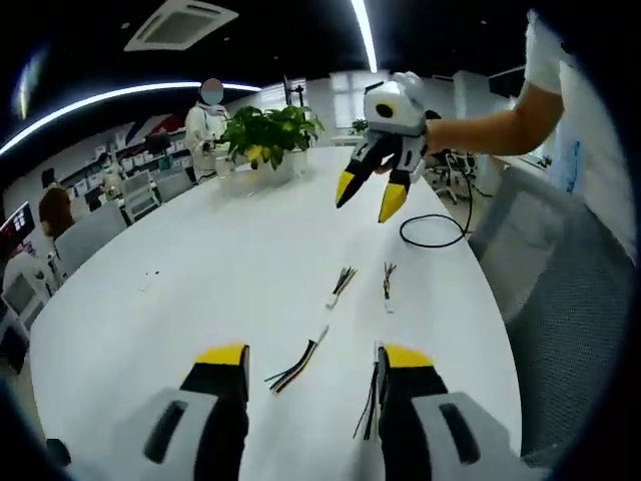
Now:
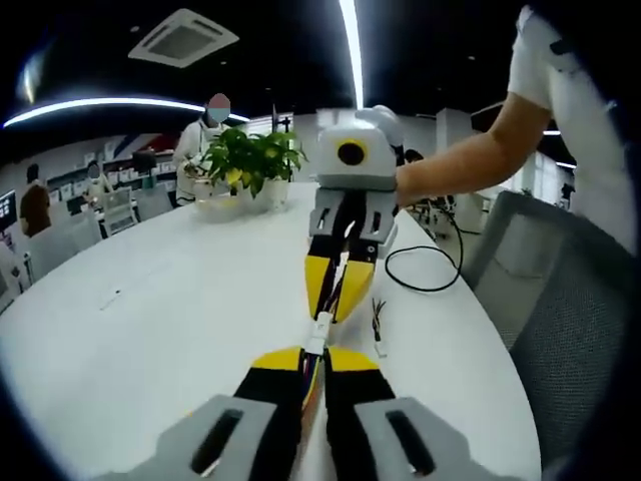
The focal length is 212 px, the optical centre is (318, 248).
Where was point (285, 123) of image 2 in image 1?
[299, 91]
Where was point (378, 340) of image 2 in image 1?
[387, 298]
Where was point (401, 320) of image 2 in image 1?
[408, 281]
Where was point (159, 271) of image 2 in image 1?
[193, 248]
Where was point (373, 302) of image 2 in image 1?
[385, 265]
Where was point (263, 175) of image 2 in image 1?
[282, 148]
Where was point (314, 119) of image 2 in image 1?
[329, 83]
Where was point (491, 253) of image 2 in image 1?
[496, 224]
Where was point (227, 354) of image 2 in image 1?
[264, 313]
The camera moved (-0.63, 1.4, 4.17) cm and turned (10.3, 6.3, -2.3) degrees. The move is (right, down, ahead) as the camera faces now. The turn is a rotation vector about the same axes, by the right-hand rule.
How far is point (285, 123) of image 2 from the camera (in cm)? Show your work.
In image 1: (299, 91)
Lens distortion: too large to triangulate
Estimated depth ≈ 193.5 cm
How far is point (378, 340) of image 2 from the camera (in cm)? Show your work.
In image 1: (387, 298)
Lens distortion: too large to triangulate
Estimated depth ≈ 19.3 cm
